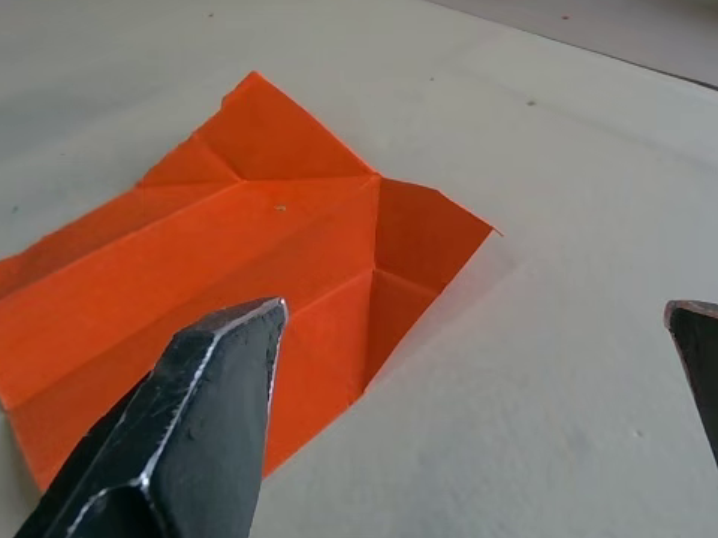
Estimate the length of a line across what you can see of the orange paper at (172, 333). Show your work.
Real span ≈ 13.9 cm
Edges: (18, 440), (393, 181)
Span in the image = √((393 - 18)² + (440 - 181)²) = 456 px
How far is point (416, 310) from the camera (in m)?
0.180
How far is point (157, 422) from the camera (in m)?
0.063
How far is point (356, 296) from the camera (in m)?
0.187
